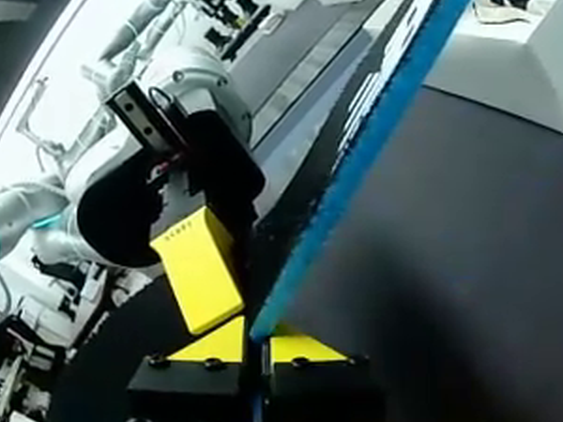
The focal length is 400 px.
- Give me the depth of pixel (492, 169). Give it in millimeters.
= 423
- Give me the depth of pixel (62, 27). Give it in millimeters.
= 3748
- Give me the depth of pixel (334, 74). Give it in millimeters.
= 1103
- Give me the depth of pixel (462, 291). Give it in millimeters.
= 376
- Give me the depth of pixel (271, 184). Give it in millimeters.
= 907
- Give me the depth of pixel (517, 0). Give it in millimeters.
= 454
